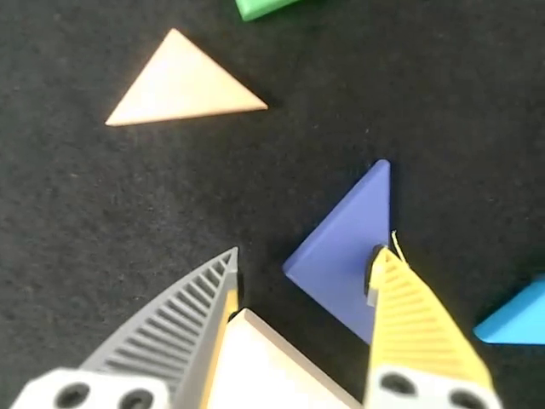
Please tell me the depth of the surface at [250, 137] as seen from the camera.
~0.120m
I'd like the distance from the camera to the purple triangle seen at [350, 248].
~0.123m
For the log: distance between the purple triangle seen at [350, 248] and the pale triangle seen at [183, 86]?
~0.071m
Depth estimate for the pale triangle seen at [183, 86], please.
~0.112m
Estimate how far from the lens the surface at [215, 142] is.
~0.120m
